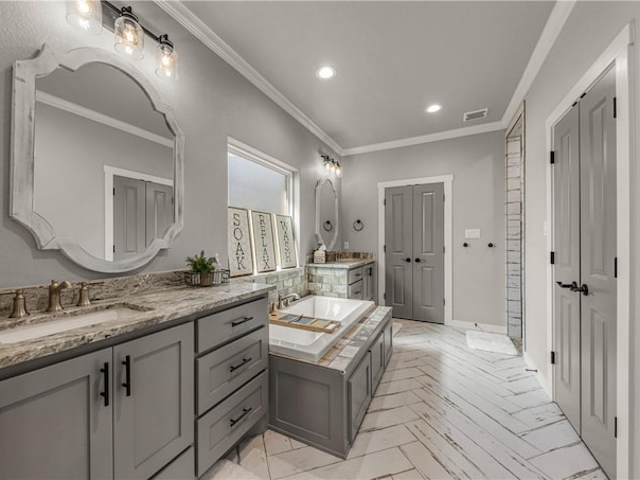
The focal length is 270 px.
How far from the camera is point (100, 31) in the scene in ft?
4.67

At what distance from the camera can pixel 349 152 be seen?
459 centimetres

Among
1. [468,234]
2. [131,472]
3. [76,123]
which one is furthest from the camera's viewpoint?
[468,234]

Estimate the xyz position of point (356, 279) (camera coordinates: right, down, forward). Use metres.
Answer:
(0.50, 0.53, 3.63)

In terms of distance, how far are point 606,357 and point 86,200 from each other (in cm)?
282

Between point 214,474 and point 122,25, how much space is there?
2.43 meters

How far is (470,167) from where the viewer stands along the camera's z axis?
3741 mm

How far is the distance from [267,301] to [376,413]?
3.83 feet

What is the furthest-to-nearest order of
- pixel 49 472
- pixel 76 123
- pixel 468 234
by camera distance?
pixel 468 234 > pixel 76 123 > pixel 49 472

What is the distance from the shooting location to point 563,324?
6.19 ft

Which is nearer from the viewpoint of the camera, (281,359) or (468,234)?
(281,359)

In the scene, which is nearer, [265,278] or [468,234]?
[265,278]

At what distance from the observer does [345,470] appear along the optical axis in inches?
57.6

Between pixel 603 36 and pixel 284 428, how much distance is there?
2904mm

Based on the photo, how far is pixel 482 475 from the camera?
1423 mm

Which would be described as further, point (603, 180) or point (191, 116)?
point (191, 116)

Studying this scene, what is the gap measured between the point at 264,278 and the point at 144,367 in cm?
154

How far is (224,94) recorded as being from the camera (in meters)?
2.23

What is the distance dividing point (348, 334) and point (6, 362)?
1802 mm

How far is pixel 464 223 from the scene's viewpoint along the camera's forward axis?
3770mm

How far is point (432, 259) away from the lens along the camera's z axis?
13.1ft

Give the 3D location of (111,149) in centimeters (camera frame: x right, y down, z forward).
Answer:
(-113, -49, 148)

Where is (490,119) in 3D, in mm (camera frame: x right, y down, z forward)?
(2239, -1589, 3460)
